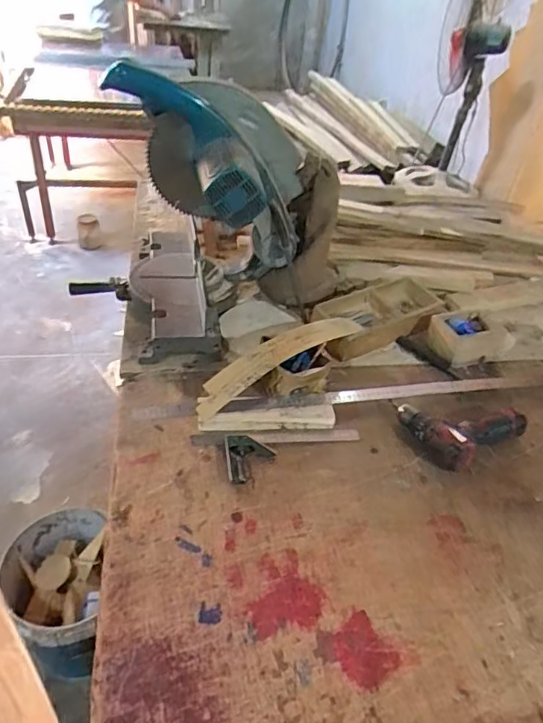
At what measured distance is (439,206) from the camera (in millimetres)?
1469

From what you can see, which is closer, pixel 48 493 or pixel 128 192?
pixel 48 493

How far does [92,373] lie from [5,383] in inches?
11.52

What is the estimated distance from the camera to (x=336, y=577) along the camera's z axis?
2.374 feet

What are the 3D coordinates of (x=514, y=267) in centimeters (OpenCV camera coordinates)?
(59.7, -23.0, 131.5)

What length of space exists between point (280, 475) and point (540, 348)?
0.666 meters

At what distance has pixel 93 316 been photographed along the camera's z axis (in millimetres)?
2139

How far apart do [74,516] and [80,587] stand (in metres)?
0.160

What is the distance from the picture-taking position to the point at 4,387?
72.87 inches

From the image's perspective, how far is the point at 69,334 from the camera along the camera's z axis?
6.805ft

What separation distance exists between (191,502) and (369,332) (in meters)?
0.471

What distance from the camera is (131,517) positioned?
77.1 centimetres

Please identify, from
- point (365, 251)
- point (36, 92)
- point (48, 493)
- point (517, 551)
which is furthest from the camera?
point (36, 92)

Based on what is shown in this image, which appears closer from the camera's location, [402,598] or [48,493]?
[402,598]

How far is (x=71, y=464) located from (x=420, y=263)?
1.169m

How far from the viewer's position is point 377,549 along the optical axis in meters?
0.759

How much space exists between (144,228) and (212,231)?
188mm

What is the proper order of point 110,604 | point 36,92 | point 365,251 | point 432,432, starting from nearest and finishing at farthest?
point 110,604 < point 432,432 < point 365,251 < point 36,92

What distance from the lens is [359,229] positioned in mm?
1245

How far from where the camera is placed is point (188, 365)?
3.340 feet

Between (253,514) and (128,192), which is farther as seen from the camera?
(128,192)

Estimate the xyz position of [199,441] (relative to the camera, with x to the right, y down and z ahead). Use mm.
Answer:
(-117, 130, 869)

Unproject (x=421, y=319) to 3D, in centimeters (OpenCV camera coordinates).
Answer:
(31.5, -8.9, 112.5)
